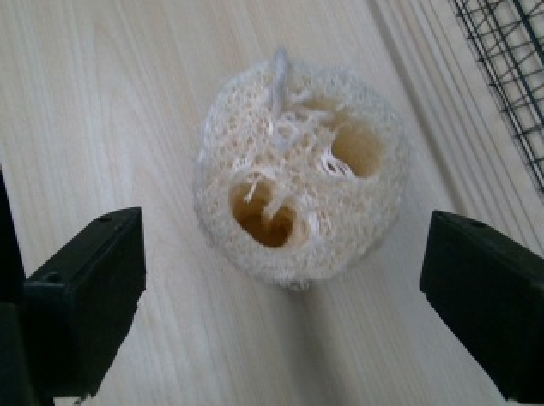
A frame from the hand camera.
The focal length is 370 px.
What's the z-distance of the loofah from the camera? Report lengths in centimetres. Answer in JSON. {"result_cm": 10.4}
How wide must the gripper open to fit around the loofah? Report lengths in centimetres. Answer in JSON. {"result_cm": 5.7}
